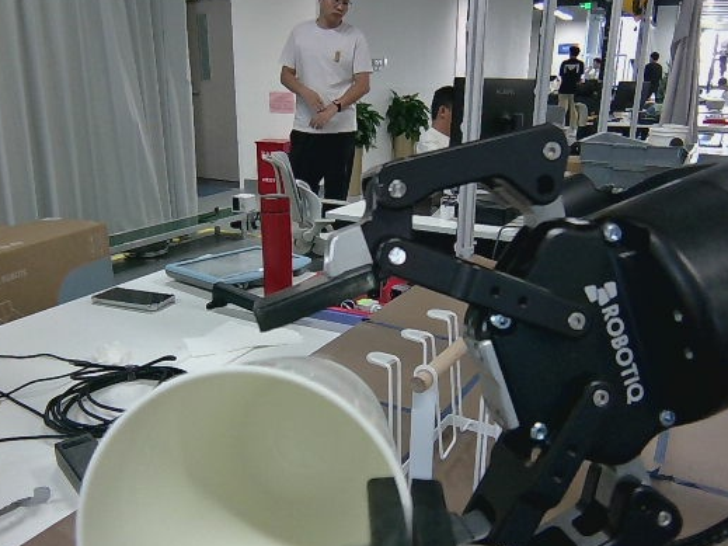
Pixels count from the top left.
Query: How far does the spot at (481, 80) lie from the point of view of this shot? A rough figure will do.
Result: Around 130 cm.
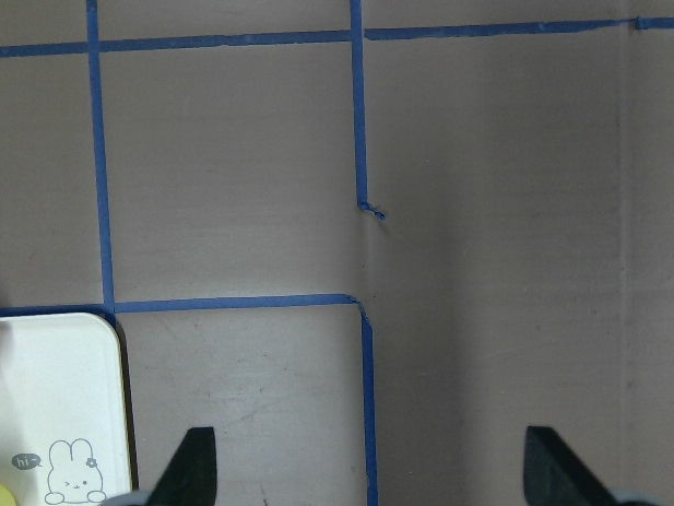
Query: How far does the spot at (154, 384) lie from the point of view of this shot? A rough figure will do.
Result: Around 48 cm.
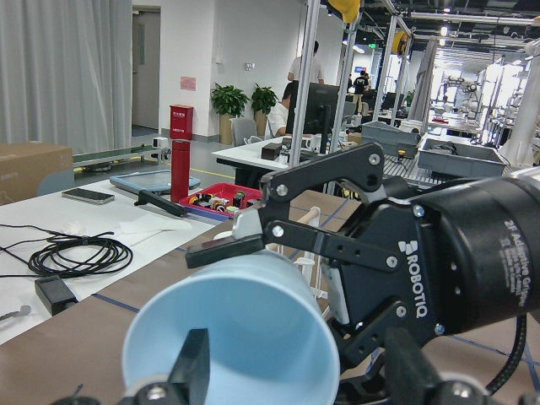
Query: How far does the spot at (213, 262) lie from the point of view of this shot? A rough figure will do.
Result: Around 18 cm.
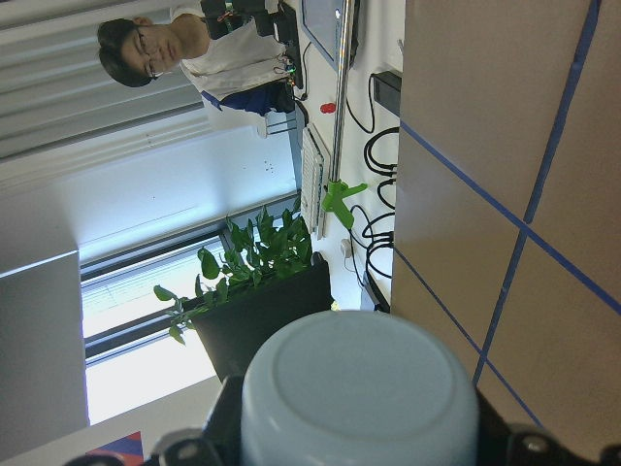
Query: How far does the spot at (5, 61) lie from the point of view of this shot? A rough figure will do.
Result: Around 287 cm.
